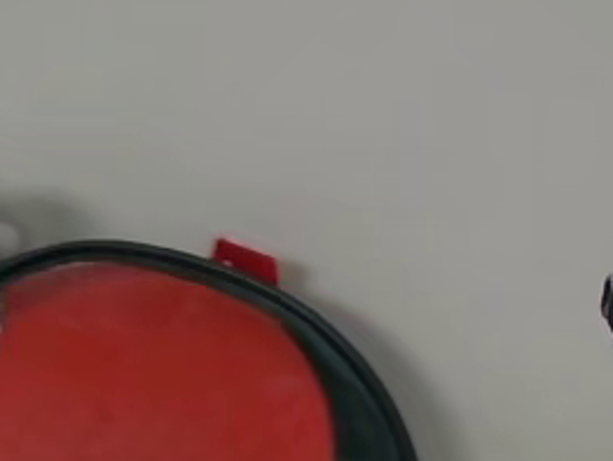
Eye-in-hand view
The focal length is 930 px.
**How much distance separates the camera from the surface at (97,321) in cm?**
~27.1 cm

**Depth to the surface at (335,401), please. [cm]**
~24.8 cm

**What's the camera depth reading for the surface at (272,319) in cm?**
~26.3 cm

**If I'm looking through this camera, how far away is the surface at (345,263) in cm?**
~29.3 cm

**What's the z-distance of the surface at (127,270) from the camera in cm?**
~28.0 cm

